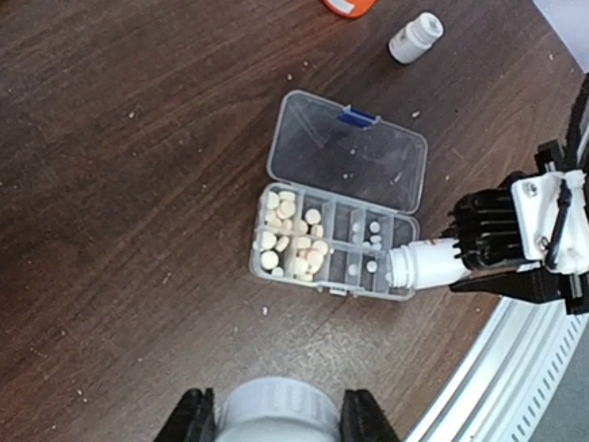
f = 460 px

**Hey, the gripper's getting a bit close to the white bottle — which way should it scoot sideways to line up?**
right

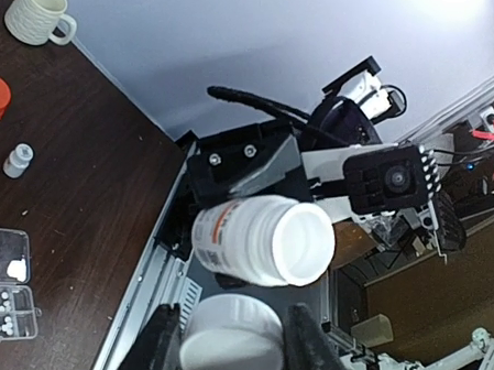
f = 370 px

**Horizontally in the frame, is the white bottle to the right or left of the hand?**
left

